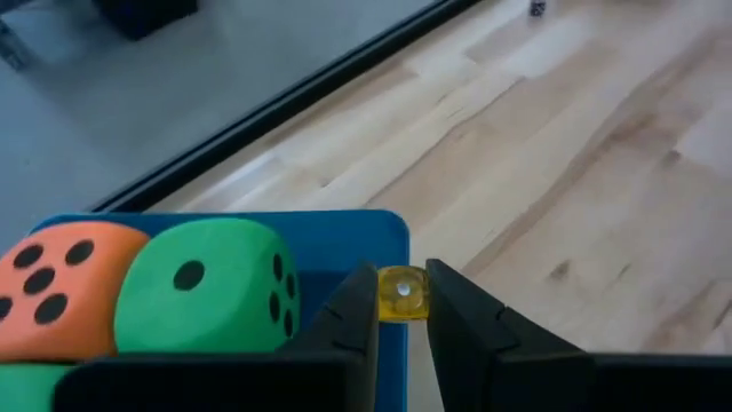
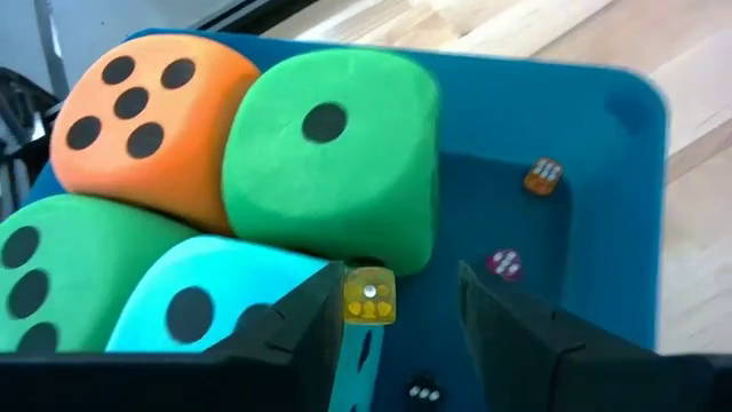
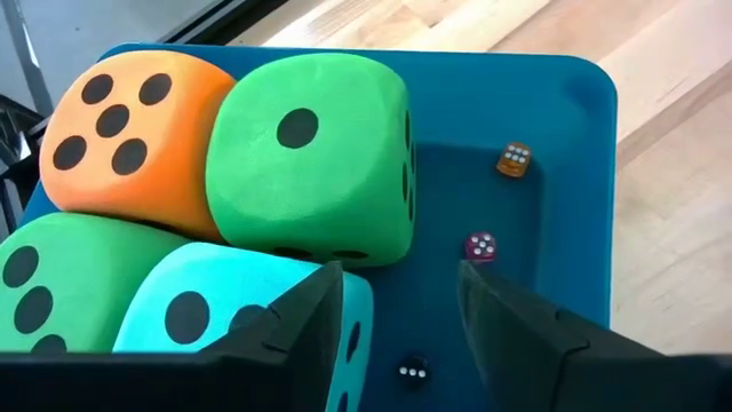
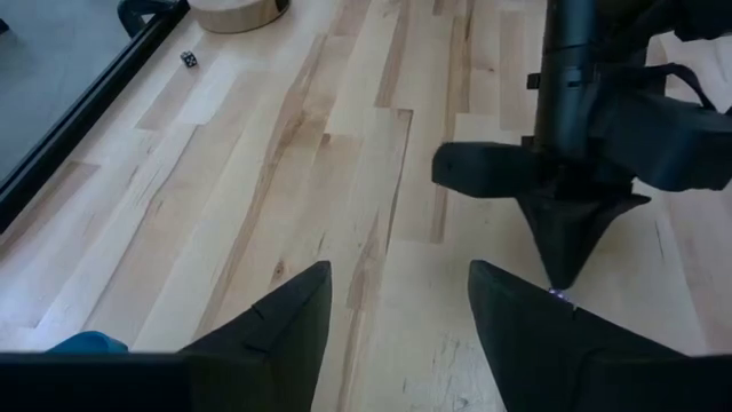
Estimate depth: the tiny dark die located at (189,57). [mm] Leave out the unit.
465
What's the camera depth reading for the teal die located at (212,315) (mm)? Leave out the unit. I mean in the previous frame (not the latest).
125
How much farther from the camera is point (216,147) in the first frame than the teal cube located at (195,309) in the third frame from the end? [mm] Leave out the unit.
228
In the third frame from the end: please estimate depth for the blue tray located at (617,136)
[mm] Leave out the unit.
153
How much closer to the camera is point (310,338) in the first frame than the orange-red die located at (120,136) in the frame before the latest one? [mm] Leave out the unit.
95
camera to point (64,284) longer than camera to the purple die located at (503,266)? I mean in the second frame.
No.
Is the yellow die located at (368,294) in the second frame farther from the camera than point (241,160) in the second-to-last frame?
No.
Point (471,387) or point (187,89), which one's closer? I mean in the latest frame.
point (471,387)
